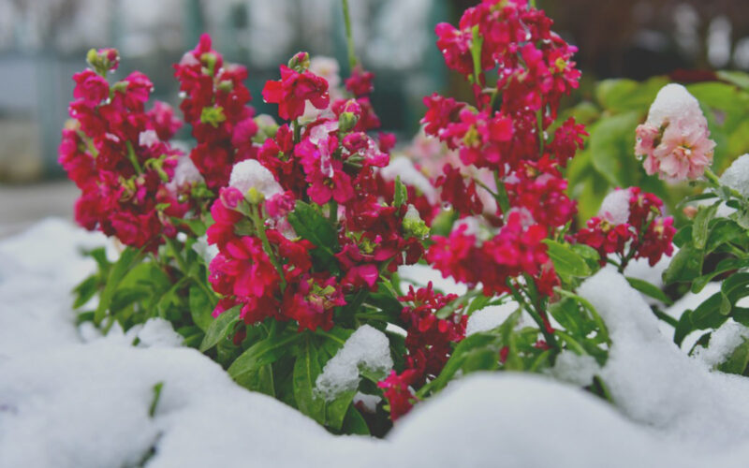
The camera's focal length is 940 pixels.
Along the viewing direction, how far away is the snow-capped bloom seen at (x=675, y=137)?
Looks like 576 mm.
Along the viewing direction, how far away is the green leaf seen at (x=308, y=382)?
Looks like 581 mm.
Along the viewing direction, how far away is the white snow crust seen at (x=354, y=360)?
Looks like 576 mm.
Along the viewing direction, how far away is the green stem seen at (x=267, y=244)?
Looks like 544 mm.
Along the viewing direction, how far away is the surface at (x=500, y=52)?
Looks like 550 mm.
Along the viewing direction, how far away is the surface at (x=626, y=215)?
Looks like 637 mm.
